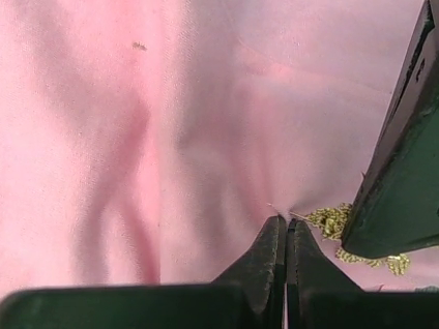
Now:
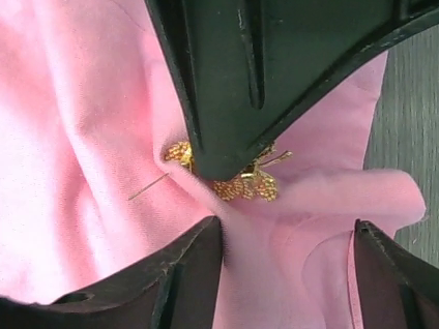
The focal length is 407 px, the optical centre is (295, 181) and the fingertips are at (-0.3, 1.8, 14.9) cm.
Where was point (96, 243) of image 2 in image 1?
[114, 263]
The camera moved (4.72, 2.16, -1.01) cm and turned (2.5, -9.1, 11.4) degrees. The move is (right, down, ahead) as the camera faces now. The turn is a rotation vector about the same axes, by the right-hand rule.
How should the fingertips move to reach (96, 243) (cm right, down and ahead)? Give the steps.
Same point in image 1: (114, 263)
Lens distortion: small
With the camera's turn undone = (114, 263) rotated by (-2.5, 9.1, -11.4) degrees = (205, 303)
Shift in x = 205 − 96 = 109 px
Pixels from centre = 205 − 295 = -90 px
Depth = (focal length × move right − pixels from centre × move ahead) / shift = (407 × 4.72 − (-90) × (-1.01)) / 109 = (1921.04 − 90.9) / 109 = 1830.14 / 109 = 16.8 cm
Right of the camera = (x − centre x) × depth / focal length = (96 − 295) × 16.8 / 407 = -8.2 cm
Down from the camera = (y − centre y) × depth / focal length = (243 − 181) × 16.8 / 407 = 2.6 cm
From the fingertips = (right, down, depth) − fingertips = (-8.2, 2.6, 16.8) − (-0.3, 1.8, 14.9) = (-7.9, 0.8, 1.9) cm
Would the fingertips close on that exact spot? no
